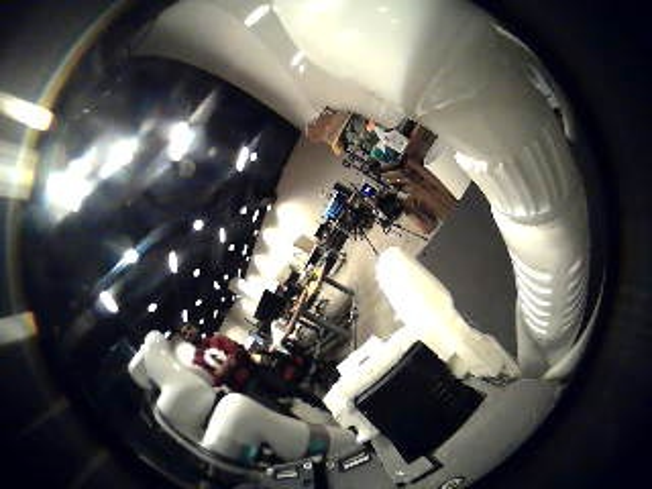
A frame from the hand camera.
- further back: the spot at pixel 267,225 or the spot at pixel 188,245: spot at pixel 267,225
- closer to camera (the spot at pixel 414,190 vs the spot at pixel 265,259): spot at pixel 414,190
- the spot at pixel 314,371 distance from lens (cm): 164
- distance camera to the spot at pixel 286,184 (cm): 584
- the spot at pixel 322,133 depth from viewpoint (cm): 169
